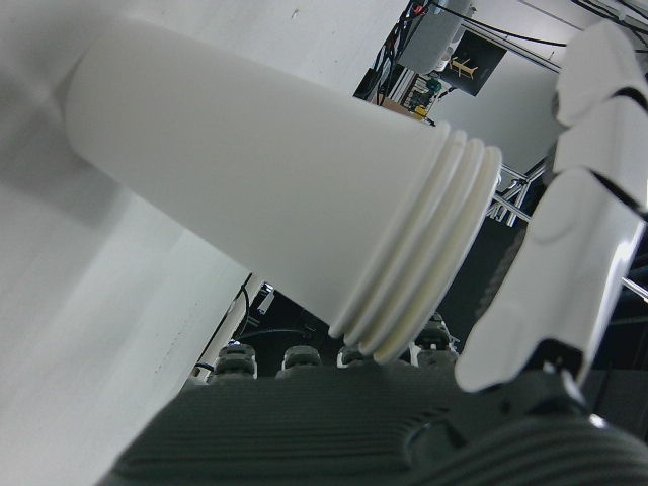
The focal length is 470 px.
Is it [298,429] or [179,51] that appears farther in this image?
[179,51]

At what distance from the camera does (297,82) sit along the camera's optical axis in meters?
0.136

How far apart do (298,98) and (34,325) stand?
14.4 cm

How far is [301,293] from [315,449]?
56mm

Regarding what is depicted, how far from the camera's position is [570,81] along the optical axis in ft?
0.313

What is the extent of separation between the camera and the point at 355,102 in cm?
13.5

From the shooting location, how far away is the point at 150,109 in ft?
0.438

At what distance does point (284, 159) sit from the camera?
123mm

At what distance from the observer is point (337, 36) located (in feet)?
1.318

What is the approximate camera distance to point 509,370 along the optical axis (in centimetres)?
8.2

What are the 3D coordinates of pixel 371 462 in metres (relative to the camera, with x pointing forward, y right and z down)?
(0.085, 0.008, 0.039)

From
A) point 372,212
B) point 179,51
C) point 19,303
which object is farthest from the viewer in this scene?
point 19,303

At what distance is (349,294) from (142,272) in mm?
174

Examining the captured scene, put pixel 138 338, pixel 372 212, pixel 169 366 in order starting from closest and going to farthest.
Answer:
pixel 372 212, pixel 138 338, pixel 169 366

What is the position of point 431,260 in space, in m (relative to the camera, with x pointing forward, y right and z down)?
(0.117, 0.026, 0.004)

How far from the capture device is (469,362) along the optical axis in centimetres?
8.6

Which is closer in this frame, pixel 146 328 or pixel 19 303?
pixel 19 303

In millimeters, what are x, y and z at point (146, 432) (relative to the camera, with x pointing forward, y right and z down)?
(95, -36, 38)

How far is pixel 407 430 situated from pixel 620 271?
0.159ft

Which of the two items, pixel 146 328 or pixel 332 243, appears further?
pixel 146 328

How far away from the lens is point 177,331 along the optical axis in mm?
387

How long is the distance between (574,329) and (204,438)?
71mm

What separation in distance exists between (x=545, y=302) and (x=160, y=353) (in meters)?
0.343
